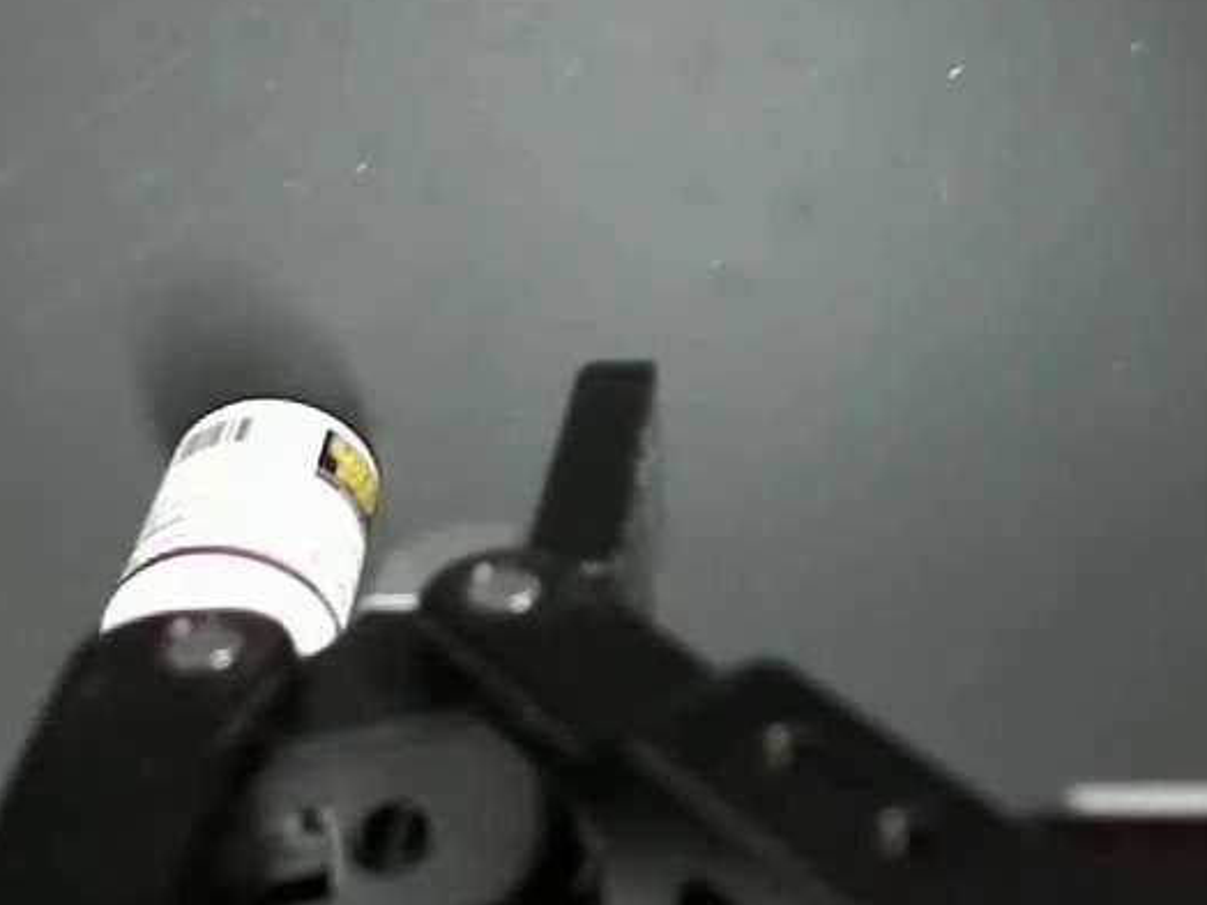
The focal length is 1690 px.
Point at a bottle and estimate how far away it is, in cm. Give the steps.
Pixel: (252, 512)
Opposite edges: (153, 506), (367, 550)
Span in pixels = sqrt((367 - 153)^2 + (550 - 506)^2) = 218 px
Real span ≈ 5.4 cm
Distance = focal length * real span / span in pixels = 1690 * 5.4 / 218 = 41.9 cm
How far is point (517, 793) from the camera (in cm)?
11.0
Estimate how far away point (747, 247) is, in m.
0.446
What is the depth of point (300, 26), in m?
0.407
